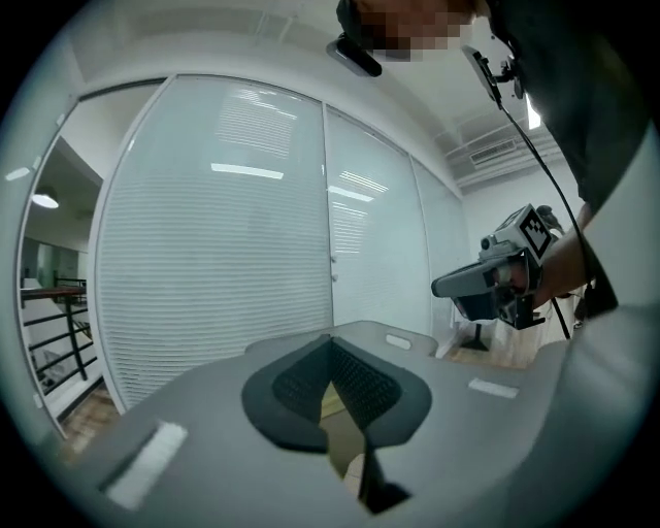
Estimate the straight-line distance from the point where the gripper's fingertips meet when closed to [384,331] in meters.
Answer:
0.413

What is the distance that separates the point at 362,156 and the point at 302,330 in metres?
1.322

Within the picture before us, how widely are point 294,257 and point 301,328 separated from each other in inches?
13.87

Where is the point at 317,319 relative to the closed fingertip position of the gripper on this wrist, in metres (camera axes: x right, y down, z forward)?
(-0.077, 0.241, 0.658)

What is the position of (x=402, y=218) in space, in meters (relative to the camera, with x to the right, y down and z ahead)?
(0.640, -0.391, 1.280)

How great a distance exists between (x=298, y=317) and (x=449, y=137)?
385.6 cm

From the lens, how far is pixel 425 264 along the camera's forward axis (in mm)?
1419

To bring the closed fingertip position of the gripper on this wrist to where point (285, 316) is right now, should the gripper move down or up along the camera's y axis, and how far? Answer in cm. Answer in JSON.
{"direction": "down", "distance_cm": 20.0}

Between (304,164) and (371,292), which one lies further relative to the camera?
(371,292)

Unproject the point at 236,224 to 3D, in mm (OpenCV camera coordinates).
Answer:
(-415, -167, 616)

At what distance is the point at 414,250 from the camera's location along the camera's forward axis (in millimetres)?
1321

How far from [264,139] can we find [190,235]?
650 mm

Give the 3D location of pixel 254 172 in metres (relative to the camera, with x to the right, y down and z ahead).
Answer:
(-0.383, -0.449, 0.670)

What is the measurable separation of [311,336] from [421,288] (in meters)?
1.297

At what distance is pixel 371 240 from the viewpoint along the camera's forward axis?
1.035 m

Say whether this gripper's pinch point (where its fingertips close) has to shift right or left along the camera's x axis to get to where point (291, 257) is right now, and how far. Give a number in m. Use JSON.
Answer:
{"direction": "left", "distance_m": 0.198}

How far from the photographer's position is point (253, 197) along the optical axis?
663mm

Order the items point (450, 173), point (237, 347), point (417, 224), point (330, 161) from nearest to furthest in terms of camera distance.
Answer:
point (237, 347)
point (330, 161)
point (417, 224)
point (450, 173)

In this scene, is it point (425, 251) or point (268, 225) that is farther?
point (425, 251)

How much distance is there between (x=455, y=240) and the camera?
6.759ft

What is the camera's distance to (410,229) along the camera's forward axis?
1.334 m

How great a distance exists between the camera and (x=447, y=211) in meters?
2.015

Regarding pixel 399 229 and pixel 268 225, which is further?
pixel 399 229

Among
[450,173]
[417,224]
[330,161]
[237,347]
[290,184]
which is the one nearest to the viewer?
[237,347]

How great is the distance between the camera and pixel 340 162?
0.978 meters

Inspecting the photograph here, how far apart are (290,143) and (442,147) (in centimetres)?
336.6

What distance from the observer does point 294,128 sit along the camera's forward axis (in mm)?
811
